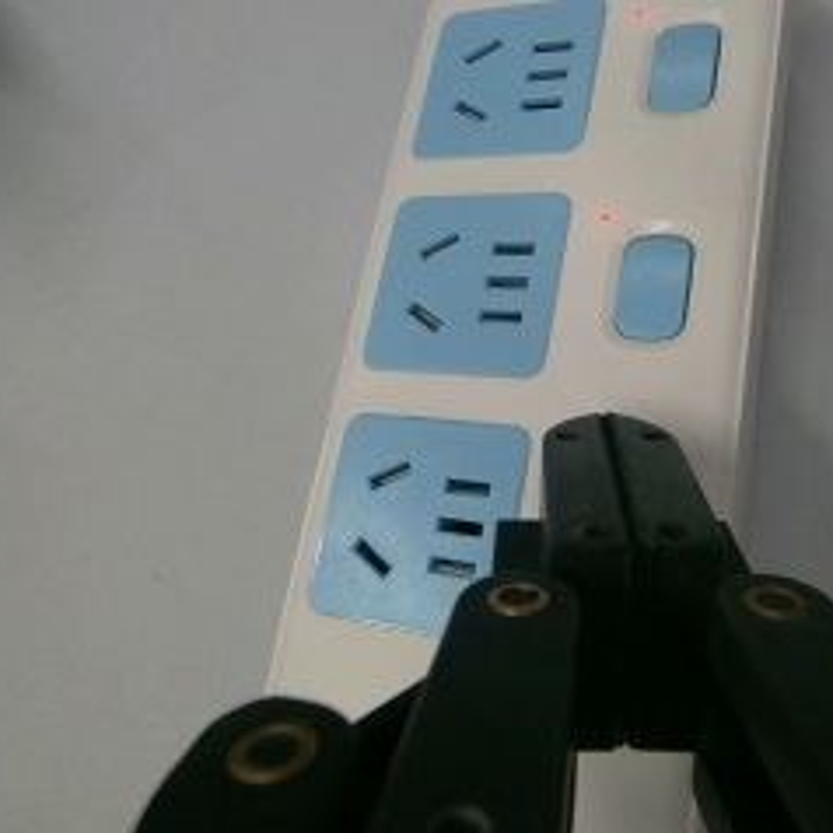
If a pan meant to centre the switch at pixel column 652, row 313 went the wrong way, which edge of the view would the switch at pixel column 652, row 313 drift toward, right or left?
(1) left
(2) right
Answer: (2) right
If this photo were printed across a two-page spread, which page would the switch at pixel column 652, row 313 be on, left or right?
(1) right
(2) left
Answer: (1) right
